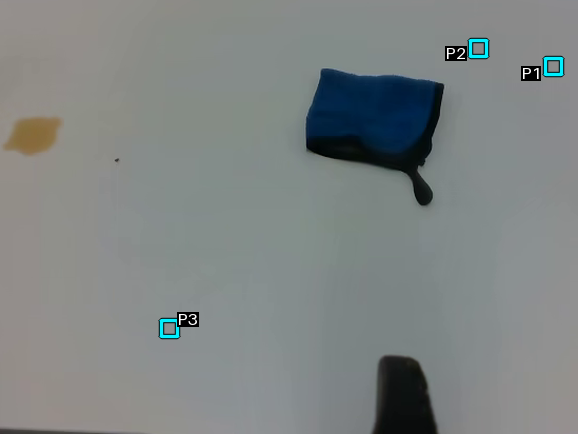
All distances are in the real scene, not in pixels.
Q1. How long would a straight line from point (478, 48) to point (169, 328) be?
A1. Approx. 42.6 centimetres

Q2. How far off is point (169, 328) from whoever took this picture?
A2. Approx. 50.3 centimetres

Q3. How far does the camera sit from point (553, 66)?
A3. Approx. 65.6 centimetres

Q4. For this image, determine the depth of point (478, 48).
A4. Approx. 67.0 centimetres

